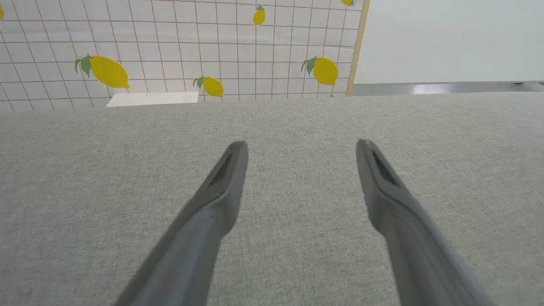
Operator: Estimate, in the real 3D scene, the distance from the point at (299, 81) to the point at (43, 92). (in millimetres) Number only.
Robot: 695
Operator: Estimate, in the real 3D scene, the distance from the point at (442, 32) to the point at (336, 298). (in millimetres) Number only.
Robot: 1176
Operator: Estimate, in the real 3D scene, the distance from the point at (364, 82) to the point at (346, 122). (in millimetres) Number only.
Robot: 874
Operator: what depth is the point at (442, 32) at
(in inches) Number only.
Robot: 38.7
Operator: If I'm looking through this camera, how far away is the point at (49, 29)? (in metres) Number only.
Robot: 0.655
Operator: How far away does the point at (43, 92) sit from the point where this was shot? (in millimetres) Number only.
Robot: 747
